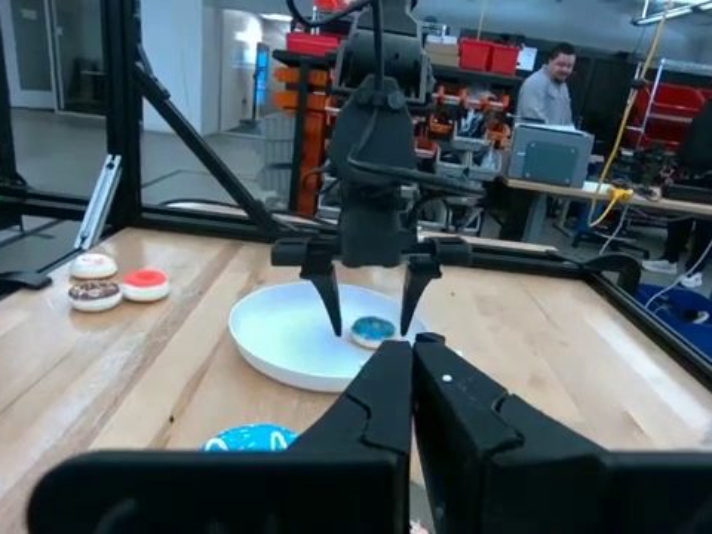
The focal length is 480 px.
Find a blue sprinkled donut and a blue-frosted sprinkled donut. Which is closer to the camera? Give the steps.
Blue sprinkled donut: at (371, 328), depth ≈ 49.1 cm
Blue-frosted sprinkled donut: at (249, 438), depth ≈ 27.7 cm
Comparison: 27.7 < 49.1
Closer: blue-frosted sprinkled donut
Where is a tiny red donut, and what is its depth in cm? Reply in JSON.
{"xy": [147, 276], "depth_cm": 52.4}
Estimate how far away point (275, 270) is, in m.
0.641
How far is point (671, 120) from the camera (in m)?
3.329
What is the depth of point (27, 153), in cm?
355.7
